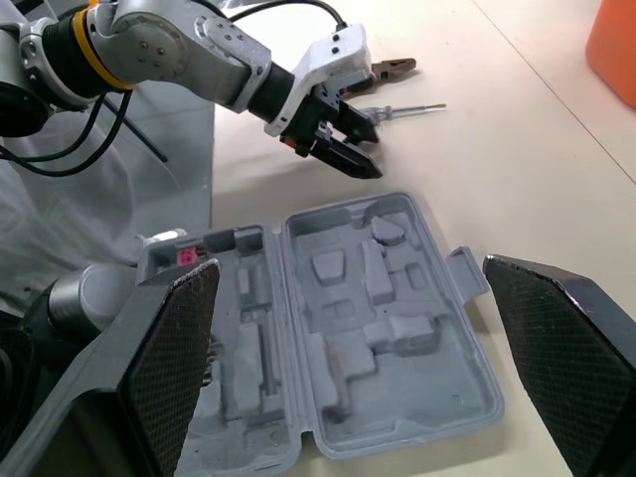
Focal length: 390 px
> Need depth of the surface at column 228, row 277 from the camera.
The surface at column 228, row 277 appears at a camera distance of 34 centimeters.
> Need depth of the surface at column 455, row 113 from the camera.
The surface at column 455, row 113 appears at a camera distance of 43 centimeters.
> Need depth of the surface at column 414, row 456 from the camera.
The surface at column 414, row 456 appears at a camera distance of 24 centimeters.
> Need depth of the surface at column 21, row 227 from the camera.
The surface at column 21, row 227 appears at a camera distance of 67 centimeters.
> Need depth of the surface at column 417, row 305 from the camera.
The surface at column 417, row 305 appears at a camera distance of 29 centimeters.
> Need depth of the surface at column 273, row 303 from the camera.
The surface at column 273, row 303 appears at a camera distance of 30 centimeters.
